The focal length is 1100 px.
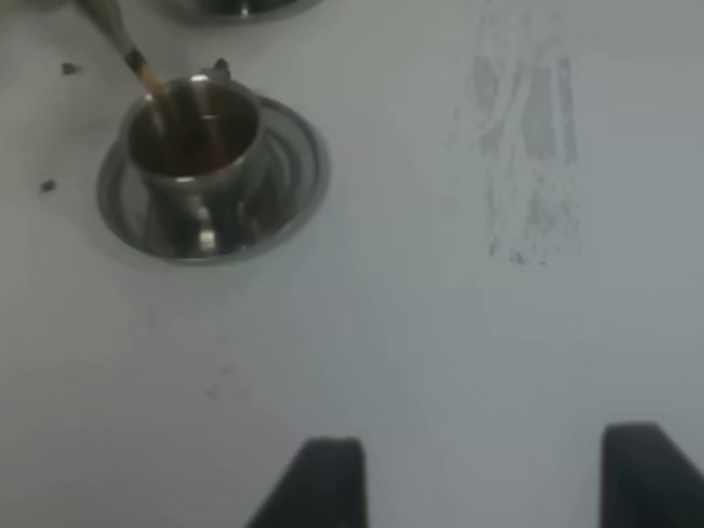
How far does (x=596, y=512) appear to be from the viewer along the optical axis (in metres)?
0.38

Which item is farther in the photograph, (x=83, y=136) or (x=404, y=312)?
(x=83, y=136)

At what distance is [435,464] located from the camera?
39.1 cm

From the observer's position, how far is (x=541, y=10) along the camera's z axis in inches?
20.86

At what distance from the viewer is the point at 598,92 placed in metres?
0.49

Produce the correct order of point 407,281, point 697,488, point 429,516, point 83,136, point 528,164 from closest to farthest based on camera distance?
1. point 697,488
2. point 429,516
3. point 407,281
4. point 528,164
5. point 83,136

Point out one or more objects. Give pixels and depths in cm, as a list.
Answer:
- round steel saucer [297,191]: 46.5 cm

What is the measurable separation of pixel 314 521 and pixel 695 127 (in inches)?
16.41

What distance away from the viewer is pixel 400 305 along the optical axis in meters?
0.43

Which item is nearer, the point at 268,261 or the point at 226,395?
the point at 226,395

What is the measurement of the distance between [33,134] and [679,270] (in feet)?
0.94

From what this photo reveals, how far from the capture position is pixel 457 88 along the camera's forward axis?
502 millimetres

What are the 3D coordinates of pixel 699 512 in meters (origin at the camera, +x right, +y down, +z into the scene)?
(0.030, 0.021, 0.095)

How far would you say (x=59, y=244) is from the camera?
467 mm

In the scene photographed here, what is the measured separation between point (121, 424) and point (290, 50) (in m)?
0.20

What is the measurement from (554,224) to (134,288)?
172mm

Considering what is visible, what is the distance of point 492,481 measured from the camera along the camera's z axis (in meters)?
0.39

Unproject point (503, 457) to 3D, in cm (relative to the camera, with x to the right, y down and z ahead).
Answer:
(5.3, 6.8, 39.1)
